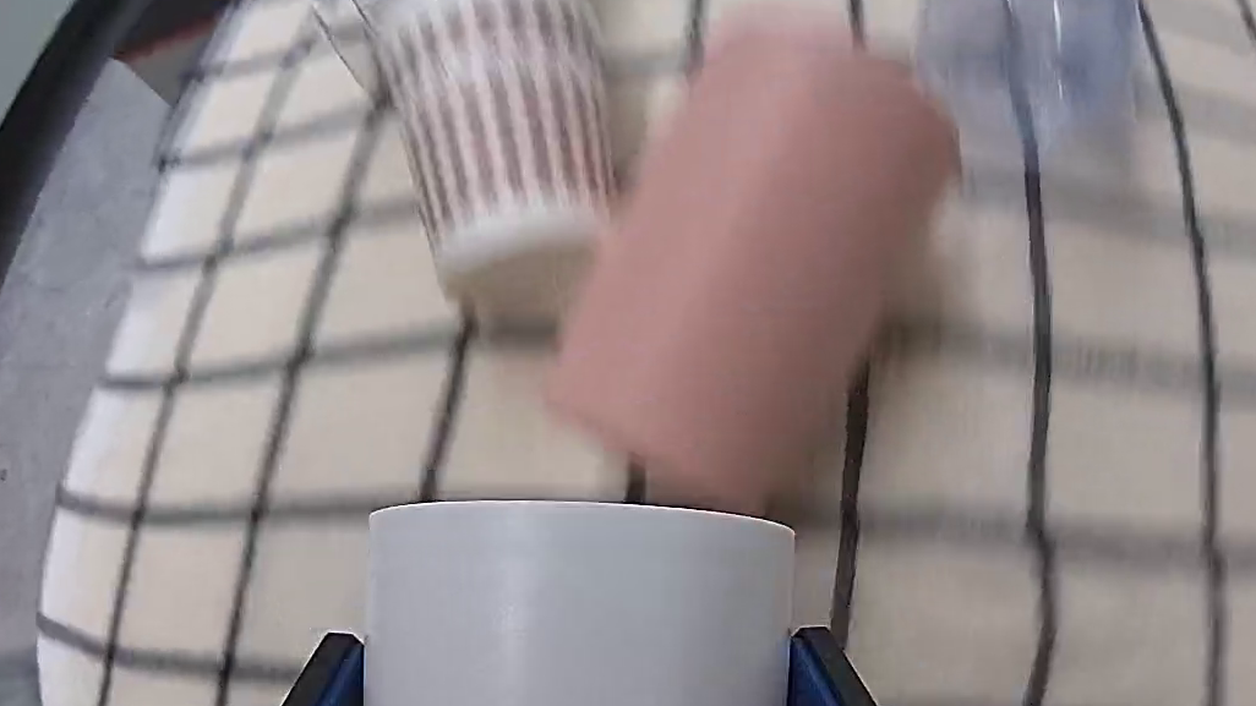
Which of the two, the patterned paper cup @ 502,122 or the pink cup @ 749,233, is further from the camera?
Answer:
the patterned paper cup
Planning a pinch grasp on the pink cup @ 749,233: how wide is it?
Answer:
around 6.1 cm
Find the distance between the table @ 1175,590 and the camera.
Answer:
around 15.1 cm
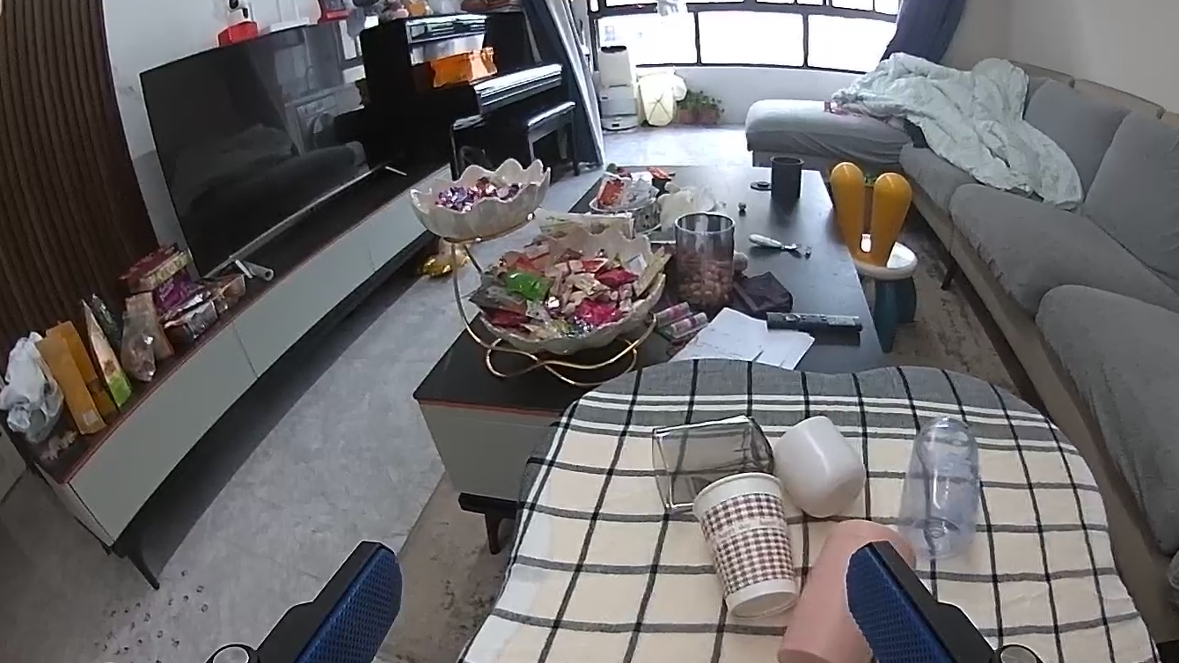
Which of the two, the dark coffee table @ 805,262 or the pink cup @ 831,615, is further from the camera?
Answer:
the dark coffee table
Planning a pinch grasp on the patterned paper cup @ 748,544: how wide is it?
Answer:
around 5.8 cm
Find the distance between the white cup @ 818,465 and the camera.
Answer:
around 41.6 cm
